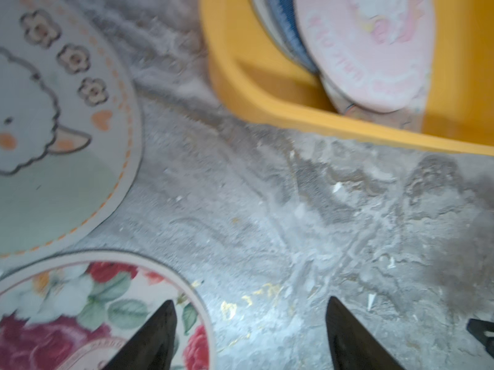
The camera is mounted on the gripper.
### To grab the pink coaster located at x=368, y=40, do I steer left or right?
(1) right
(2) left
1

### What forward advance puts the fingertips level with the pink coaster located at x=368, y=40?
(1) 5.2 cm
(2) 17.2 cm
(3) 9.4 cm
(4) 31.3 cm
2

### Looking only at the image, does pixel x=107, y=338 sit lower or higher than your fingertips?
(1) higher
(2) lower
2

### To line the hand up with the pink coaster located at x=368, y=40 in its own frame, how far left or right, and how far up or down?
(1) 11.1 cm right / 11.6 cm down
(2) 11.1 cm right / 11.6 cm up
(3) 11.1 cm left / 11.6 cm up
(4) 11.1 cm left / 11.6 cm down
2

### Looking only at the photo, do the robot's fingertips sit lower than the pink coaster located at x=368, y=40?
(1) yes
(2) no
1

